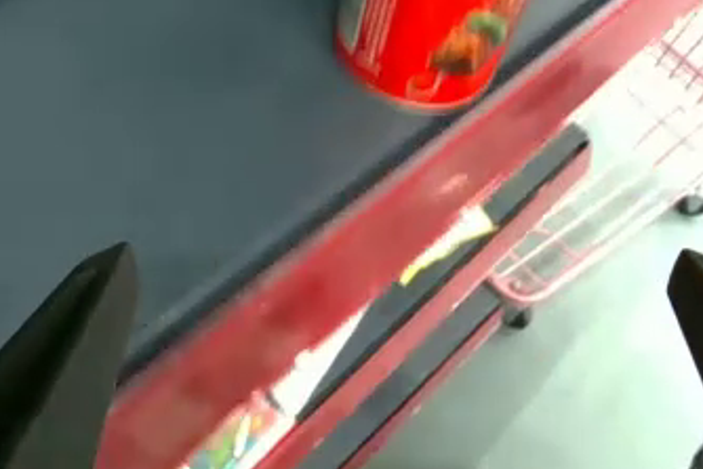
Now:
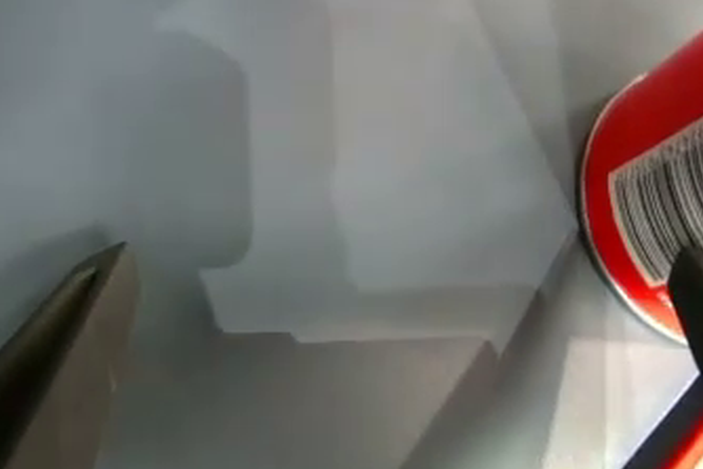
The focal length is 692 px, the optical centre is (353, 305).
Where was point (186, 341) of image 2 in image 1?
[148, 69]
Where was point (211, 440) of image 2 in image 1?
[158, 112]
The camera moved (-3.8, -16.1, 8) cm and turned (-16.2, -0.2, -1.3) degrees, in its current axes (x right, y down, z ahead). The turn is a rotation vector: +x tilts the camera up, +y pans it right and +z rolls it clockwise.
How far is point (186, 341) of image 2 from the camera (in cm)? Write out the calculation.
Same point in image 1: (148, 69)
Lens distortion: small
Corrected for the turn = (148, 69) rotated by (16.2, 0.2, 1.3) degrees = (127, -185)
Parallax in y = -185 - 341 = -526 px
Pixels from centre = -185 - 305 = -490 px
Depth = (focal length * move down - pixels from centre * move ahead) / parallax = (692 * (-16.1) - (-490) * 8) / (-526) = (-11141.2 - (-3920)) / (-526) = -7221.2 / (-526) = 13.7 cm
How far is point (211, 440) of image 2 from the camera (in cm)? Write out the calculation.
Same point in image 1: (158, 112)
Lens distortion: small
Corrected for the turn = (158, 112) rotated by (16.2, 0.2, 1.3) degrees = (142, -129)
Parallax in y = -129 - 440 = -569 px
Pixels from centre = -129 - 305 = -434 px
Depth = (focal length * move down - pixels from centre * move ahead) / parallax = (692 * (-16.1) - (-434) * 8) / (-569) = (-11141.2 - (-3472)) / (-569) = -7669.2 / (-569) = 13.5 cm
